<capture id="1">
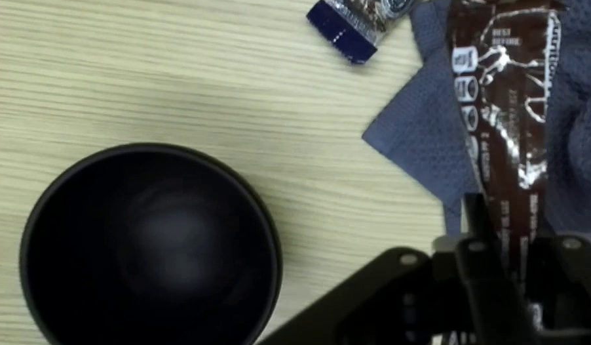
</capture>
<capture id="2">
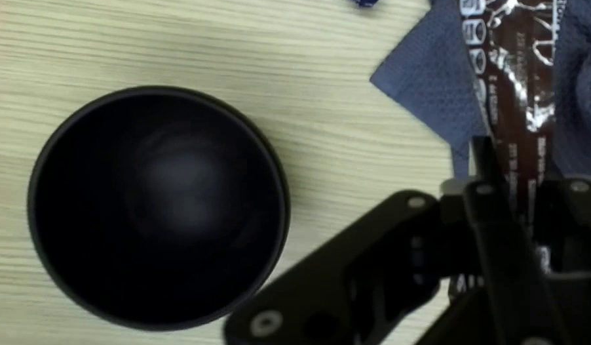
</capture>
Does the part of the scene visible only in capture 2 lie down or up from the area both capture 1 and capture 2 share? down
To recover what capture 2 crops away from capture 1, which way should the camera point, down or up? up
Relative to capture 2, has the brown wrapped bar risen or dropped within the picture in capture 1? dropped
